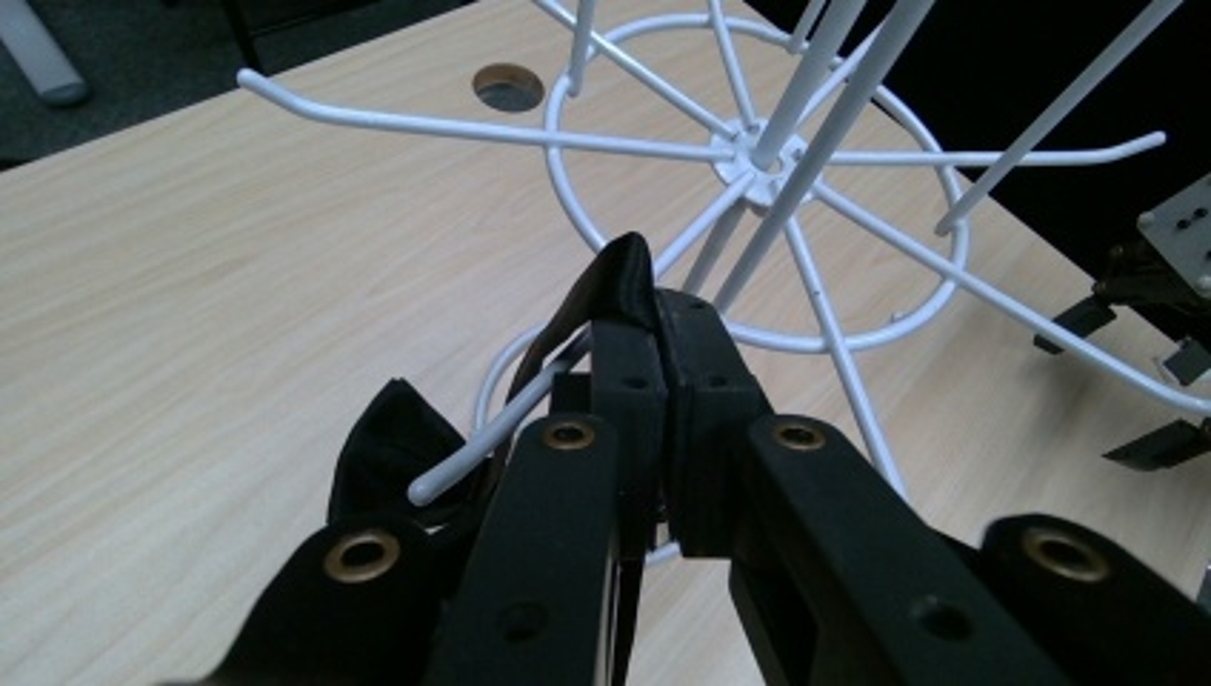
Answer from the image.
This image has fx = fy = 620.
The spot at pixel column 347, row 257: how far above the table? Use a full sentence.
Relative to the table, the height of the spot at pixel column 347, row 257 is 0.0 centimetres.

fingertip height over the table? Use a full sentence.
The tool tip's height over the table is 20.6 centimetres.

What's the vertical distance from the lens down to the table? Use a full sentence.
The lens's height over the table is 30.0 centimetres.

